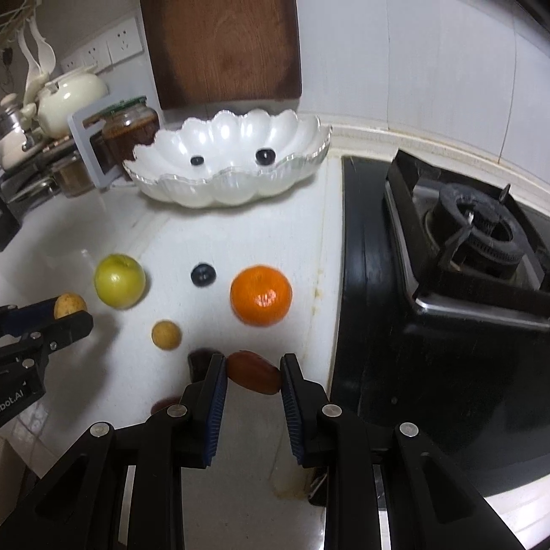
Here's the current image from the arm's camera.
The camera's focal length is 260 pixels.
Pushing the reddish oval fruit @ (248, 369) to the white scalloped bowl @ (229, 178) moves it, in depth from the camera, farther
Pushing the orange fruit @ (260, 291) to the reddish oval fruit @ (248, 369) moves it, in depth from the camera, closer
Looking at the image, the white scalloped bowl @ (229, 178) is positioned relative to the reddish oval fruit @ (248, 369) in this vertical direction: up.
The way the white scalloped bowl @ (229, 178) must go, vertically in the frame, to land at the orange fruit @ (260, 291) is down.
